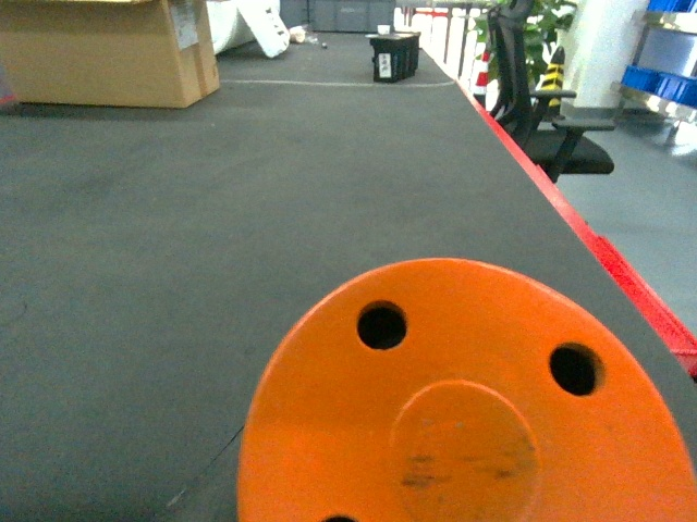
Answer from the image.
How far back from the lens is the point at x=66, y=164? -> Around 78.6cm.
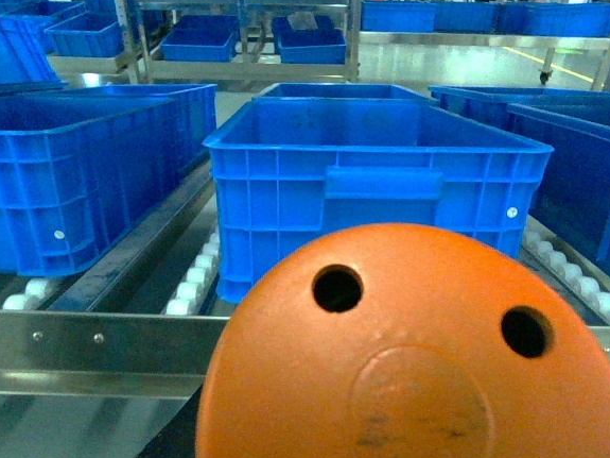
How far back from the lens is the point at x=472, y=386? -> Around 6.7cm.
